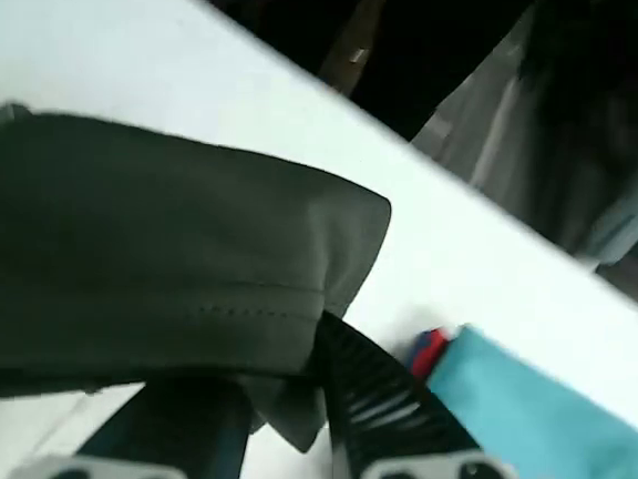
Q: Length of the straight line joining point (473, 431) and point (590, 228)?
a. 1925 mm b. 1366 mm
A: b. 1366 mm
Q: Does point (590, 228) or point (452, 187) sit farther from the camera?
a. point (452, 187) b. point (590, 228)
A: b. point (590, 228)
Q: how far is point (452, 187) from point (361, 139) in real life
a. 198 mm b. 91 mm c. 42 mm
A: b. 91 mm
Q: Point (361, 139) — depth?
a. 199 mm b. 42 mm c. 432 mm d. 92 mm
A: c. 432 mm
